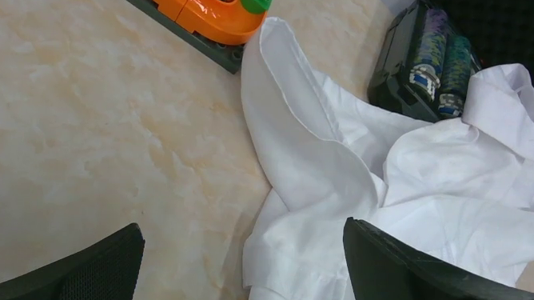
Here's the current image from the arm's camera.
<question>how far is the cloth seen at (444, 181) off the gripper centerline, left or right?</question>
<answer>Right 205 mm.</answer>
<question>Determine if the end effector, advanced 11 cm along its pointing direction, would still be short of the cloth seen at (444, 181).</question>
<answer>Yes.</answer>
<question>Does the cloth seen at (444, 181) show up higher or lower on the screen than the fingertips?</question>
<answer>Higher.</answer>
